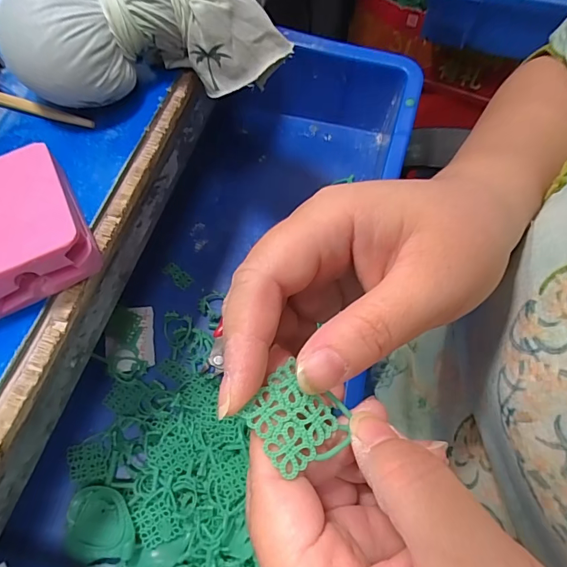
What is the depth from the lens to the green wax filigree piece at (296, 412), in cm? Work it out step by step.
Opposite edges: (268, 376), (334, 456)
Actual span across the view ≈ 3.2 cm
Span in the image = √((334 - 268)² + (456 - 376)²) = 104 px
Focal length ≈ 420 px
Distance = focal length × actual span / span in the image = 420 × 3.2 / 104 = 12.9 cm
